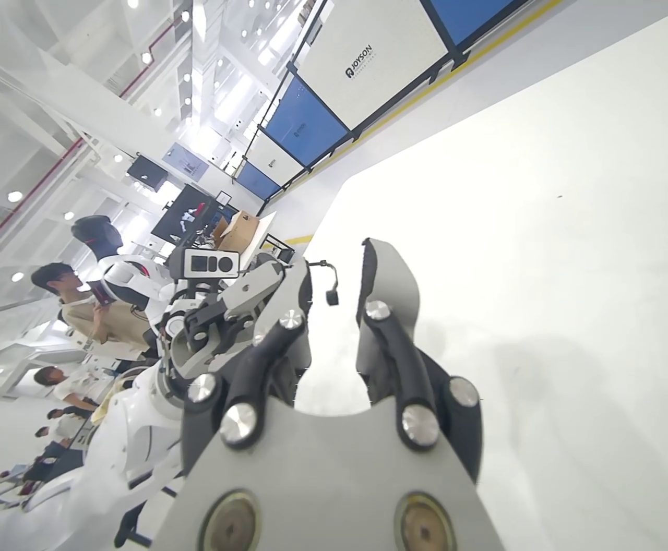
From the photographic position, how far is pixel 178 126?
4.568 metres

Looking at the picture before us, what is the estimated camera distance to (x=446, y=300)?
0.895 feet

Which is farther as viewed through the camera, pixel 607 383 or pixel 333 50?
pixel 333 50

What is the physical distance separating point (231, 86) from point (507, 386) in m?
5.968

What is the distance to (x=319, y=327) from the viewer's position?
0.434 meters

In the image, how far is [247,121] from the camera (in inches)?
179.62

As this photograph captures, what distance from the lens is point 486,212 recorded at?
0.964 ft

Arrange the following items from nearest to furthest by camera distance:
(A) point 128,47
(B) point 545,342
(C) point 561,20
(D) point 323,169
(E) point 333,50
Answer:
1. (B) point 545,342
2. (C) point 561,20
3. (E) point 333,50
4. (D) point 323,169
5. (A) point 128,47

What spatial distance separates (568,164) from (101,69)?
596.4 cm

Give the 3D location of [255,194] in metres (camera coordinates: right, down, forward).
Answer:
(-1.793, -1.523, 5.108)

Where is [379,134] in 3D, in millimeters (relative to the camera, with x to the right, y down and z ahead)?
(415, -1301, 2369)

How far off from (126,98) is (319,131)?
3736mm

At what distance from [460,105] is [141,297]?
2301mm

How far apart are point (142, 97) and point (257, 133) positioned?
2.494 m

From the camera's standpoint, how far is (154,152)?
4.255 metres

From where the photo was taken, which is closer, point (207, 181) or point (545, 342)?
point (545, 342)

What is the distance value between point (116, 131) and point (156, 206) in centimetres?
131.2

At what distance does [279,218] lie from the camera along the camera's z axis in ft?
12.132

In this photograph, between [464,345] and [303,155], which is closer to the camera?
[464,345]

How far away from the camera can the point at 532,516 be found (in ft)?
0.481

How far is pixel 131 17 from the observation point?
335.7 cm

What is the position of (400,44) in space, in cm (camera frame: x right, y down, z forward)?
(51.0, -182.3, 194.8)

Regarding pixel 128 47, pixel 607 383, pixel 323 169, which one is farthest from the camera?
pixel 128 47
